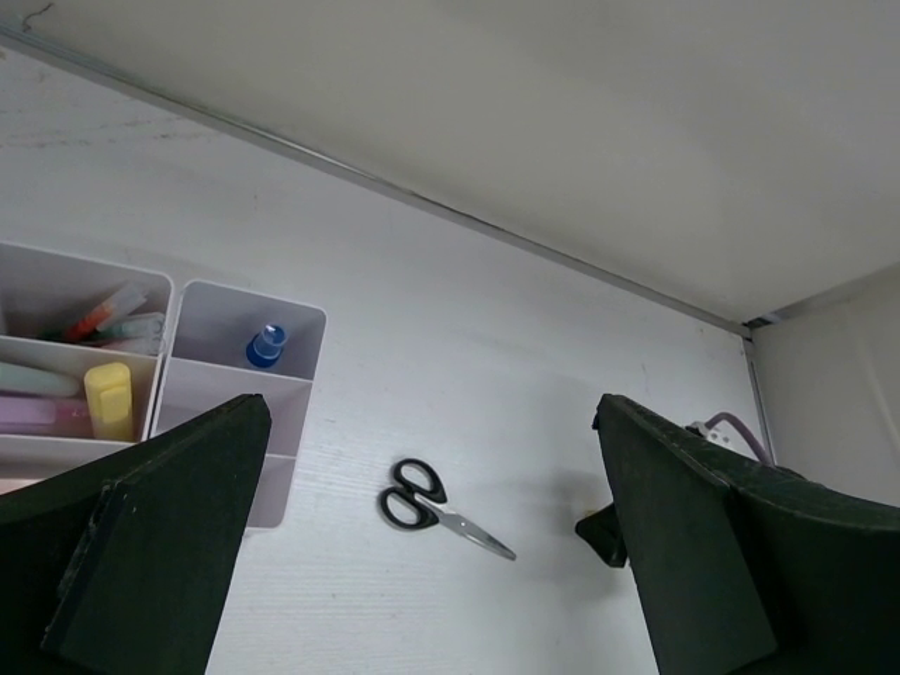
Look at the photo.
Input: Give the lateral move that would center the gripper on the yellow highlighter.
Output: 19.5 cm to the left
